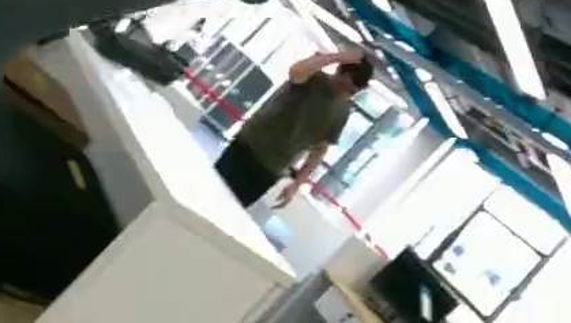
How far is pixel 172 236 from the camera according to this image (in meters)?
0.55

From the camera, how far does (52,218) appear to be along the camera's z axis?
0.72 m

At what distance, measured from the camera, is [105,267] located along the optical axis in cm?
53.6

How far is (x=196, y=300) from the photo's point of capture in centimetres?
59.9

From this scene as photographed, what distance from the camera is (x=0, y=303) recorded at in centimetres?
70.0
